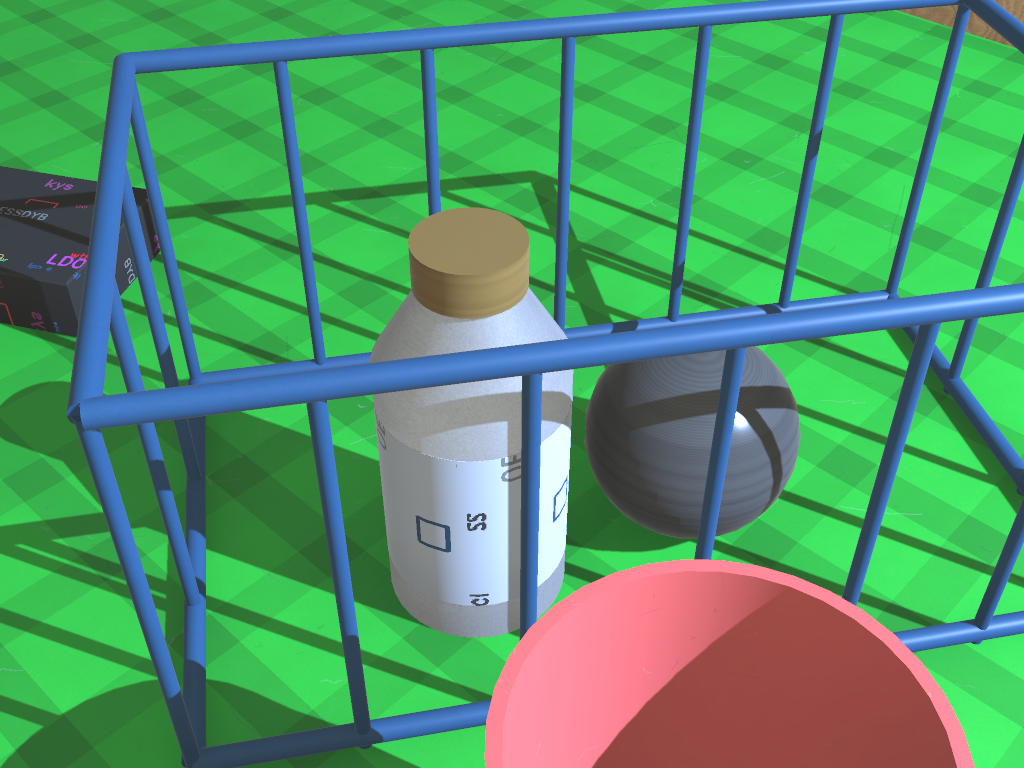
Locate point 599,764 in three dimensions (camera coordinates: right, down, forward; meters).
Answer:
(0.019, 0.082, 0.254)

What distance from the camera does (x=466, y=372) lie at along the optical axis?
0.793 feet

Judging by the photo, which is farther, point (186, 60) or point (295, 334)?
point (295, 334)

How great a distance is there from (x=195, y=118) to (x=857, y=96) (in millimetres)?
340

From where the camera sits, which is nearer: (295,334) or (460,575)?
(460,575)

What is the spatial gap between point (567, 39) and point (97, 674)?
239 millimetres

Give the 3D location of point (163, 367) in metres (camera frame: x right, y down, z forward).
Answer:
(-0.106, -0.005, 0.358)

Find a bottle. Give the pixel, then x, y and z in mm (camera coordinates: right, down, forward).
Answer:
[469,432], at (-11, 12, 297)

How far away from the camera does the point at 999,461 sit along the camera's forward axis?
0.40m

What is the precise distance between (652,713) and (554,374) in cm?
9.2

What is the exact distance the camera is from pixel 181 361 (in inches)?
17.67

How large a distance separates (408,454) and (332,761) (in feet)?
0.29

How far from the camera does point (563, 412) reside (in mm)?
313

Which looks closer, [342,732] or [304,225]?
[342,732]

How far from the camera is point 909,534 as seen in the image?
1.255 ft

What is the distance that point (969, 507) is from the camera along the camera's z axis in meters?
0.39

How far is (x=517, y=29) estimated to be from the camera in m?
0.37

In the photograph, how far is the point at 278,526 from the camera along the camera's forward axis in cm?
38.5
